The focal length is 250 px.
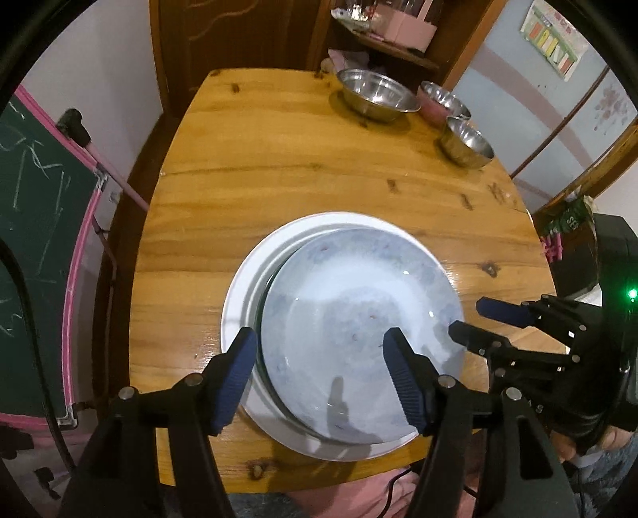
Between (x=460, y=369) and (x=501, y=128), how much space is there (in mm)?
1152

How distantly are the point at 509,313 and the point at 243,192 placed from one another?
283mm

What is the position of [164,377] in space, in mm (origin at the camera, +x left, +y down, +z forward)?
(130, 91, 165)

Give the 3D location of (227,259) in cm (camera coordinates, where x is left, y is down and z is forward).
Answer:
(8.3, -1.0, 21.5)

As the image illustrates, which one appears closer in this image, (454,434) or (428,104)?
(454,434)

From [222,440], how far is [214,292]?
0.428 feet

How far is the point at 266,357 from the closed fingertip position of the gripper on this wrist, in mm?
51

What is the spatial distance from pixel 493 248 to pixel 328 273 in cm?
26.9

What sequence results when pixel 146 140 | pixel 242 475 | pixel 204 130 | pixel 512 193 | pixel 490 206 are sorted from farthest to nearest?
1. pixel 146 140
2. pixel 512 193
3. pixel 490 206
4. pixel 204 130
5. pixel 242 475

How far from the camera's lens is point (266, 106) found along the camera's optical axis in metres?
0.31

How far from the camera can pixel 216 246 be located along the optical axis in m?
0.22

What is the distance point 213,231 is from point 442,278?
0.23 metres

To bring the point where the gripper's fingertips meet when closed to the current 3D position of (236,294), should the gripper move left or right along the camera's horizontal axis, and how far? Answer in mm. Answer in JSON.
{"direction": "left", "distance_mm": 64}

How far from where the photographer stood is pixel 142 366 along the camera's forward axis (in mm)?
164

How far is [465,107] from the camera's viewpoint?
1.194ft

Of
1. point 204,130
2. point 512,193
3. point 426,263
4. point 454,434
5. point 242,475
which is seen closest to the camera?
point 454,434

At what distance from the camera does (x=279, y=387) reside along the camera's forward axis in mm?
152

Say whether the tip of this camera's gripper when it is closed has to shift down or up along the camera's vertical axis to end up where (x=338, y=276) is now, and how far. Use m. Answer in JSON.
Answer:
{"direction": "up", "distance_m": 0.030}

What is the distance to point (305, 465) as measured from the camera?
161mm

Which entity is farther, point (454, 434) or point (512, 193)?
point (512, 193)

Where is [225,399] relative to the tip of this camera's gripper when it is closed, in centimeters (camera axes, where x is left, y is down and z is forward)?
(3.2, 1.1, -5.6)

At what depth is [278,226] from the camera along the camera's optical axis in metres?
0.24

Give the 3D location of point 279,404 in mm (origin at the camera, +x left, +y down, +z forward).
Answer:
(29, 101, 165)

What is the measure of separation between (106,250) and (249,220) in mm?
836

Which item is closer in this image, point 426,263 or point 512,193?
point 426,263

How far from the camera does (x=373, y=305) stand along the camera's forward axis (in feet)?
0.70

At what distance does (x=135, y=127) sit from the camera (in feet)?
2.66
